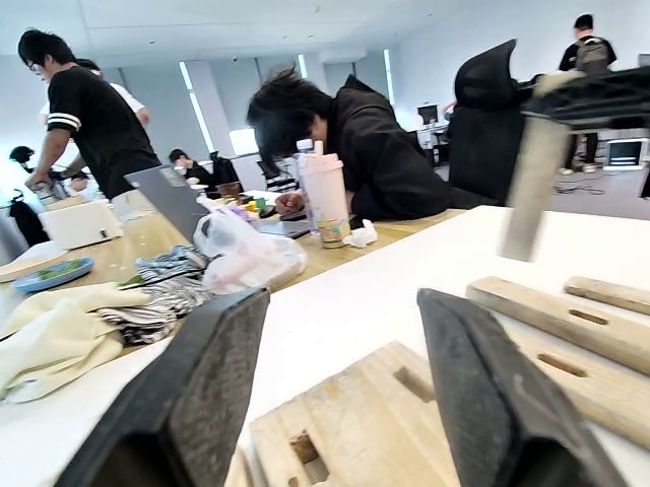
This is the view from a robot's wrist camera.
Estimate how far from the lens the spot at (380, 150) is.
726 millimetres
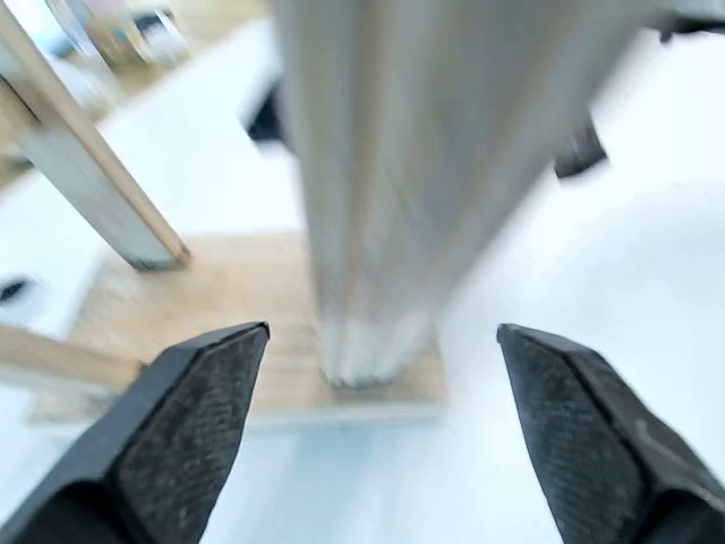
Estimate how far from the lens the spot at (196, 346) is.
71 millimetres
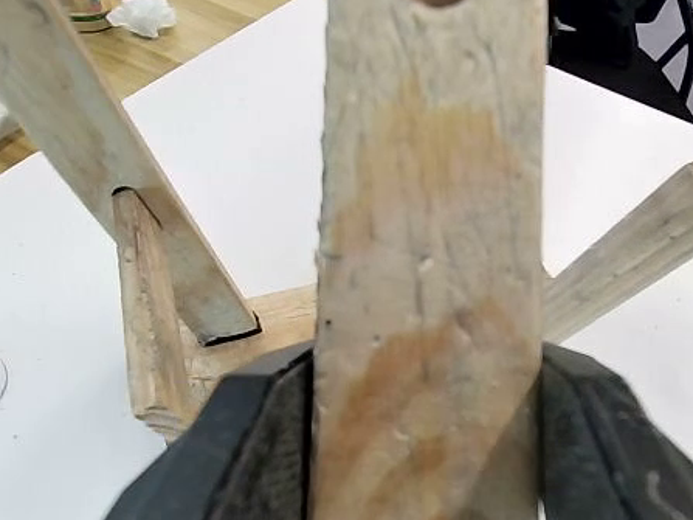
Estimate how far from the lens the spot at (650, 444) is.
55 millimetres
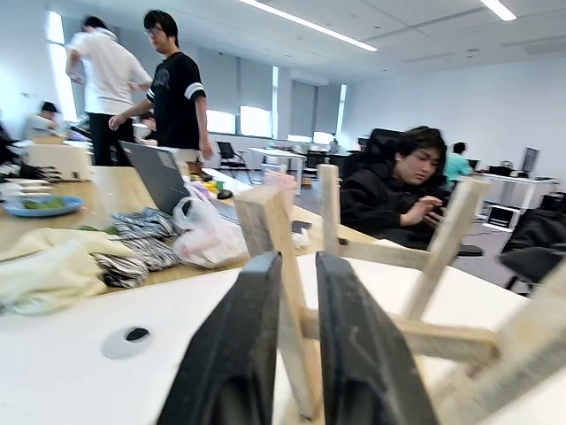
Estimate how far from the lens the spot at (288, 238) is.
144 millimetres
